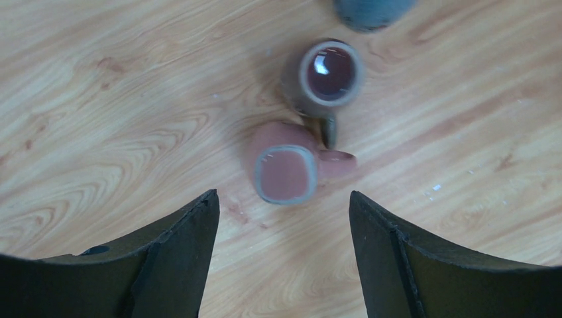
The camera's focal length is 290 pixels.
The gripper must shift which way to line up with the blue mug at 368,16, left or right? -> right
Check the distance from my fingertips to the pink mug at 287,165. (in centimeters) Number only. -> 4.9
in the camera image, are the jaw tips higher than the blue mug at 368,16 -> no
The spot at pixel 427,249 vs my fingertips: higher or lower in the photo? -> lower
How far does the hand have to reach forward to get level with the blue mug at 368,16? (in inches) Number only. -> 6.0
